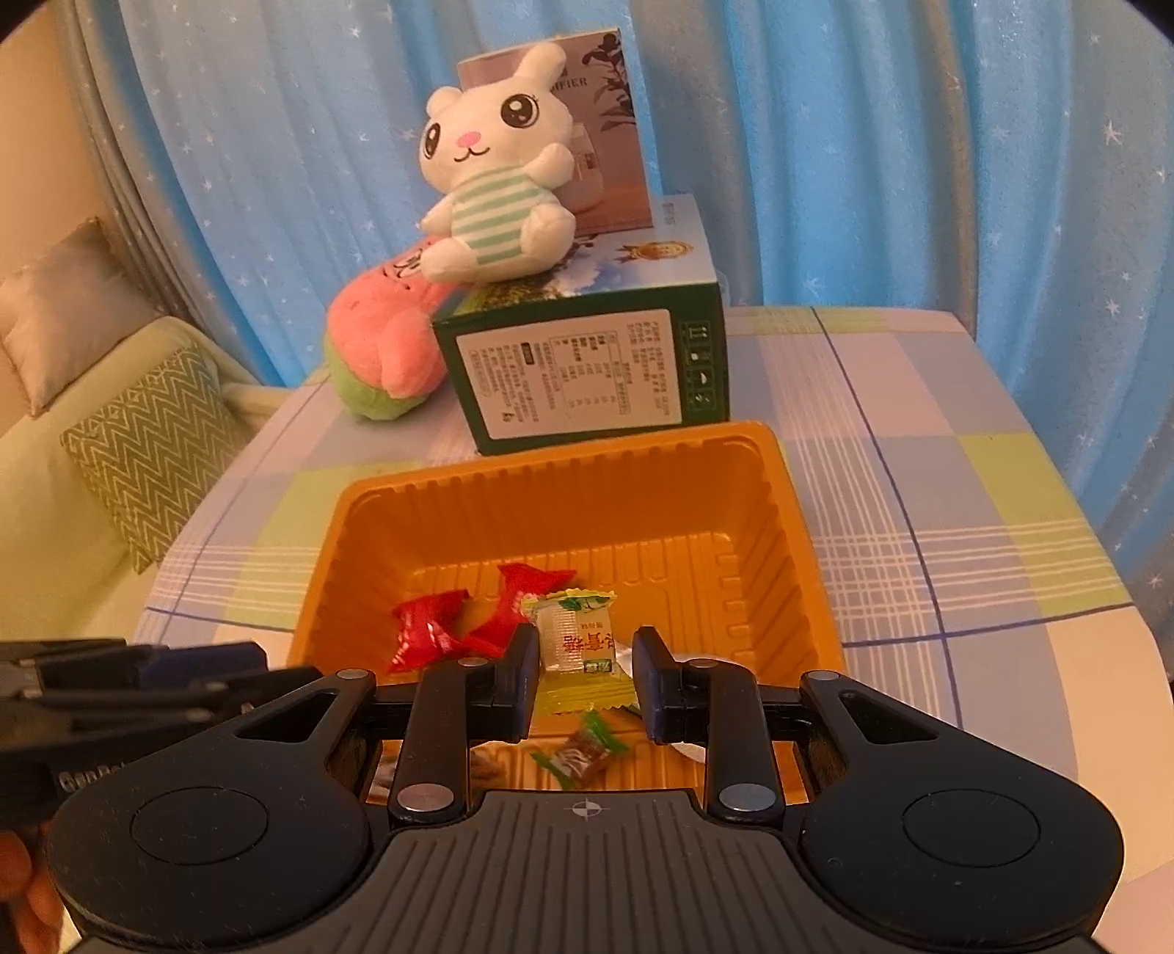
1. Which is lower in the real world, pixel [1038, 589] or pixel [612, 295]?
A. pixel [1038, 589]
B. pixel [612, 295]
A
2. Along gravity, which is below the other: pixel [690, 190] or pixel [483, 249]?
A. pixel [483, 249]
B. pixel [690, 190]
B
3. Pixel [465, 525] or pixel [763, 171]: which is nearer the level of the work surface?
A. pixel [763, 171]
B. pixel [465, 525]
B
